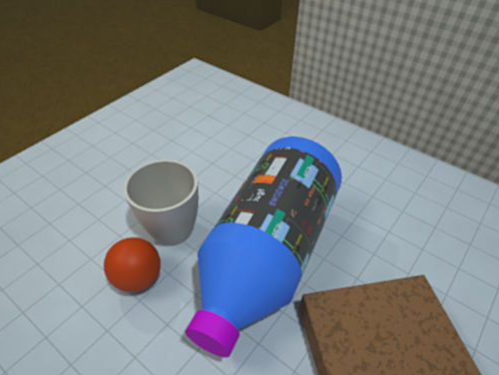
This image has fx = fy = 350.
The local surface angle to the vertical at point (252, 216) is 81 deg.
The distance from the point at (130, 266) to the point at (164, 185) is 81mm.
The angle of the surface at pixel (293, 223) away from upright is 57 deg.
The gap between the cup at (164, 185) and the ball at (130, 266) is 8mm.
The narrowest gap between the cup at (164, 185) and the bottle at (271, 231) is 22mm.
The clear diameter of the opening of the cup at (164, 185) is 49mm.
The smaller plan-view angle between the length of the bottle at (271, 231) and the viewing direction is 24 deg.
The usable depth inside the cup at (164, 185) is 53mm.
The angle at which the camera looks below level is 45 deg.
